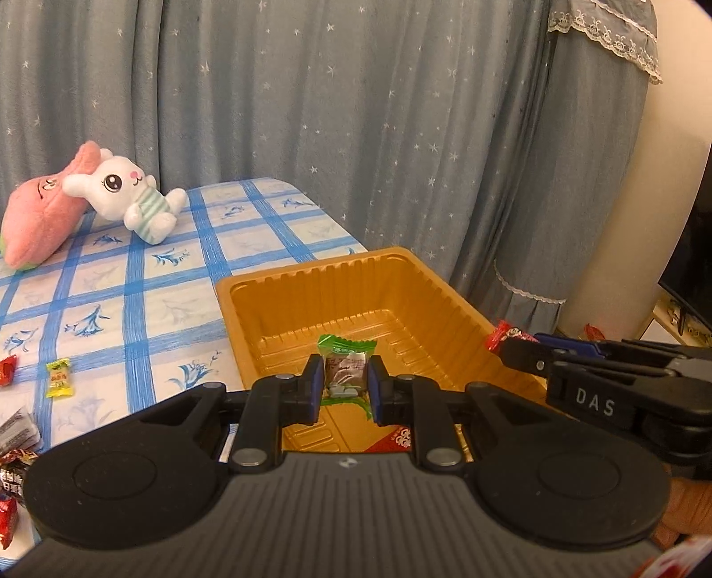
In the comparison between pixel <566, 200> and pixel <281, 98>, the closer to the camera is pixel <281, 98>.
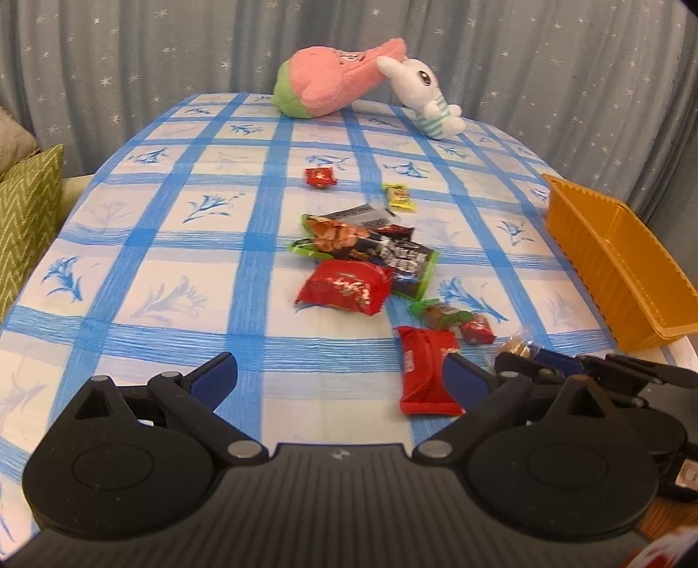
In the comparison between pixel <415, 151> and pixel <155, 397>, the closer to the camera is pixel <155, 397>.
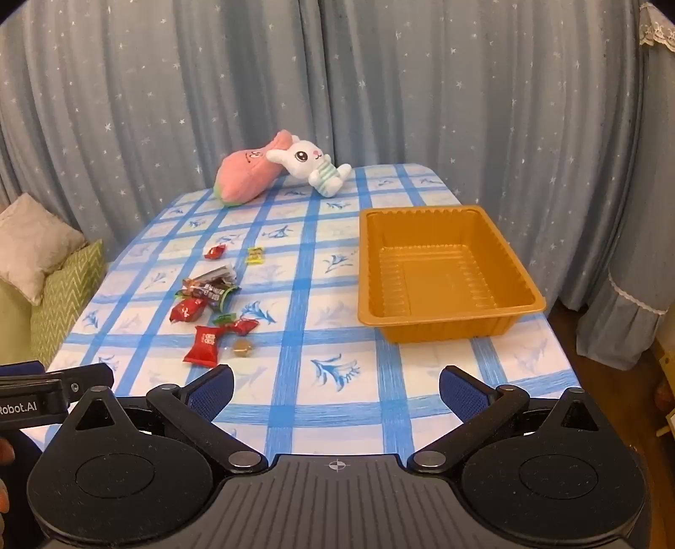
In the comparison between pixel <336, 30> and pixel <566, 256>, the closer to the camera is pixel <336, 30>.
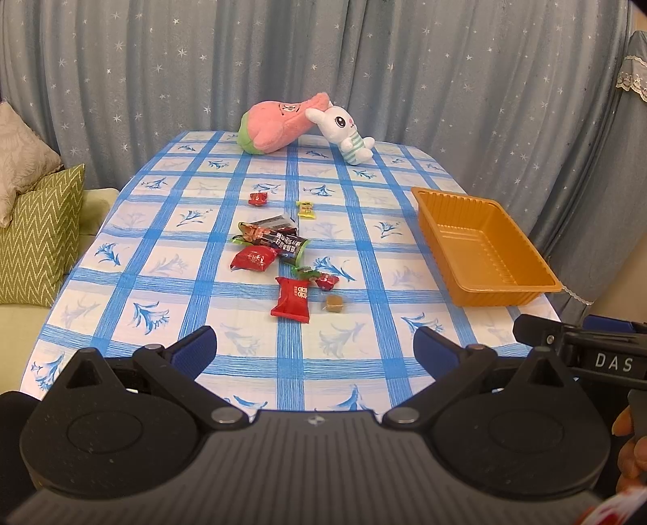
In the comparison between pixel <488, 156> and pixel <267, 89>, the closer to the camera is pixel <267, 89>.
